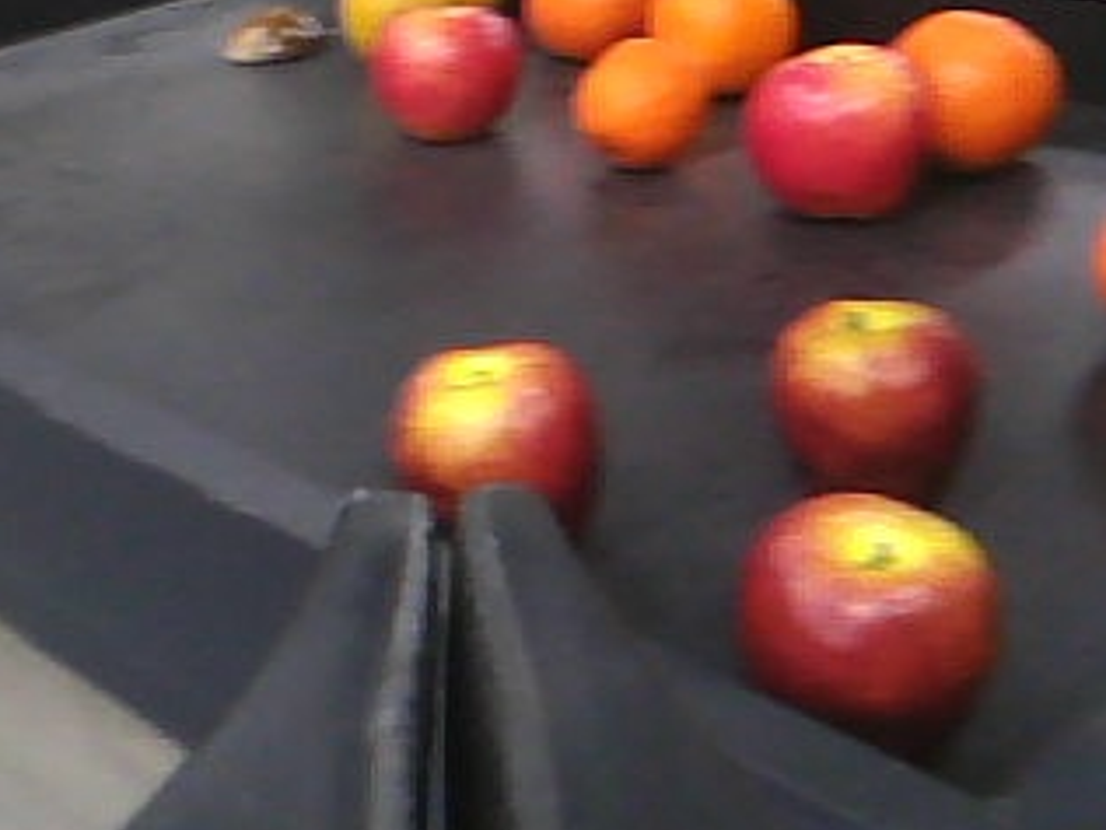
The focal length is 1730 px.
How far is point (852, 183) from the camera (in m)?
0.896
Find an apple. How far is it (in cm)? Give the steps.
Pixel: (876, 379)
Endpoints: (770, 374), (973, 413)
Span in pixels = √((973 − 770)² + (413 − 374)²) = 207 px
True span ≈ 7.1 cm
Distance = focal length × true span ÷ span in pixels = 1730 × 7.1 ÷ 207 = 59.3 cm
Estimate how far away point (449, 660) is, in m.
0.108
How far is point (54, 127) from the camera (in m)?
1.208
